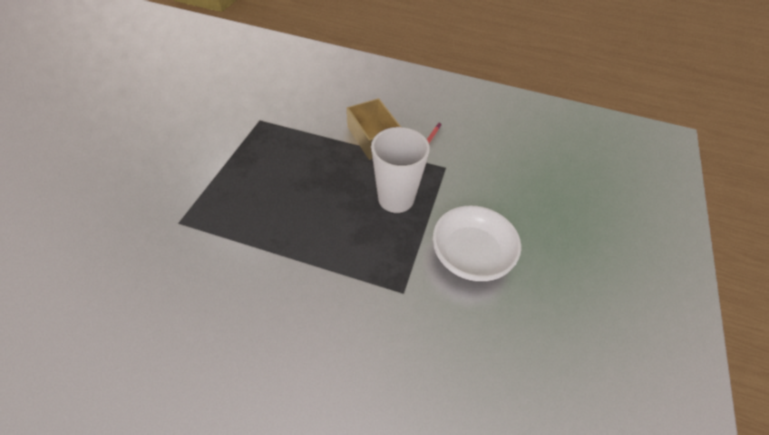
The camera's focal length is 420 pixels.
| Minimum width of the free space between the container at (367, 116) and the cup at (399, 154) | 5.5 centimeters |
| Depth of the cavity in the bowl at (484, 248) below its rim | 2.2 centimeters |
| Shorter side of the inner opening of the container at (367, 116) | 5.0 centimeters |
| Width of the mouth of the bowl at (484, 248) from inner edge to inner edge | 10.0 centimeters |
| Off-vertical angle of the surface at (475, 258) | 90 degrees |
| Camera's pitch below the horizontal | 53 degrees |
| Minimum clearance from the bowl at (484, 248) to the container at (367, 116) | 15.1 centimeters |
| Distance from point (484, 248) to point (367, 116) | 28.8 centimeters |
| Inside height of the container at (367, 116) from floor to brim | 3.6 centimeters |
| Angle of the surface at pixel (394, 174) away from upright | 6 degrees |
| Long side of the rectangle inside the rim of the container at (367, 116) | 7.6 centimeters |
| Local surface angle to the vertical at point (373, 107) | 0 degrees |
